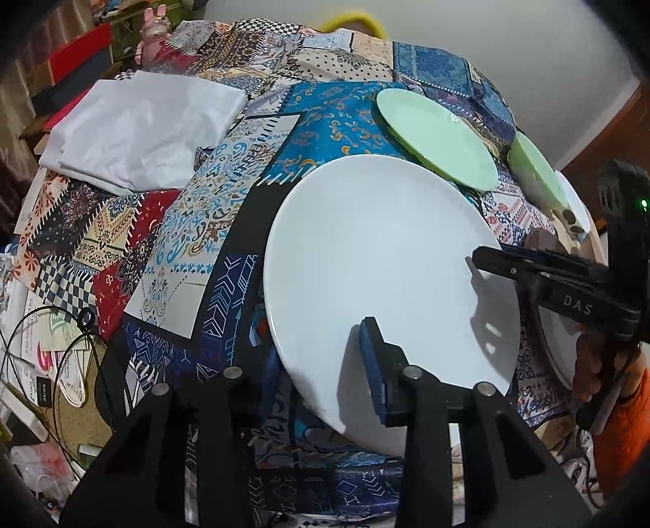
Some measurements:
Input: what depth is the spot at x=183, y=444 at
Report lengths in metres.
Output: 0.054
Input: What is the distance between the camera and the white plate near x=378, y=260? Report lengths in metres.
Output: 0.145
Input: Which one is deeper in the image, the spot at x=470, y=111 or the spot at x=388, y=239?
Output: spot at x=470, y=111
